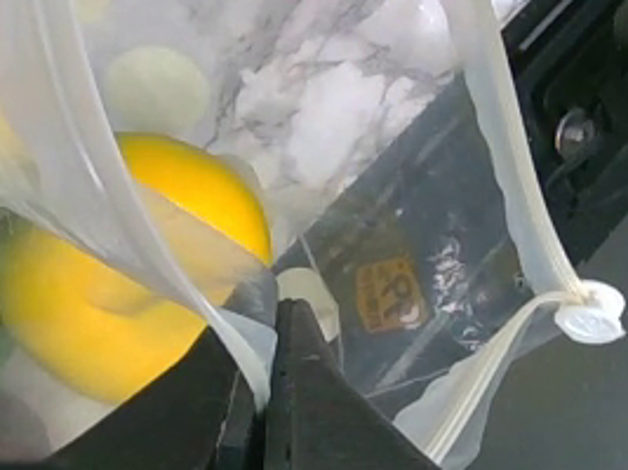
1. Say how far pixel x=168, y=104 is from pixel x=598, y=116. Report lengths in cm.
About 25.1 centimetres, straight-line.
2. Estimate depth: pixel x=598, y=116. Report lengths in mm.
484 millimetres from the camera.
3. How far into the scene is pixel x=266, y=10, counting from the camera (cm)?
Depth: 35.8 centimetres.
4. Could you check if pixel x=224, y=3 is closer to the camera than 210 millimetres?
no
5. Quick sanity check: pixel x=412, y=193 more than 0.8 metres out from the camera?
no
